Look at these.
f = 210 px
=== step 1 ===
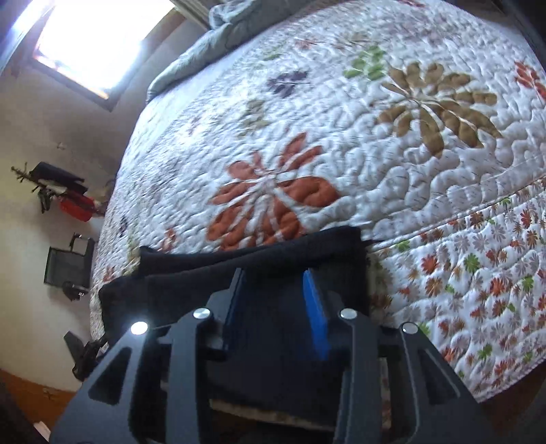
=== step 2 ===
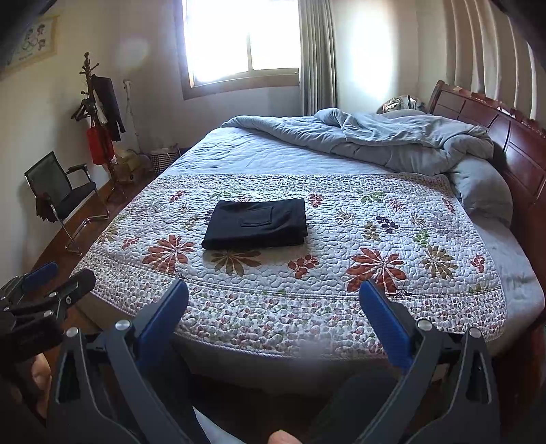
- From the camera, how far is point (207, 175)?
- roughly 97.9 cm
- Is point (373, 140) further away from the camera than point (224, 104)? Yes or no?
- no
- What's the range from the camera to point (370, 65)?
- roughly 157.8 cm
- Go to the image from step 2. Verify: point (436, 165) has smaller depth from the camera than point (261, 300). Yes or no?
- no
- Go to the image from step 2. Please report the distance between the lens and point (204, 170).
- roughly 105.2 cm
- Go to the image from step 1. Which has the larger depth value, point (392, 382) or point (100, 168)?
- point (100, 168)
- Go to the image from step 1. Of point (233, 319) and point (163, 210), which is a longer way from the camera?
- point (163, 210)
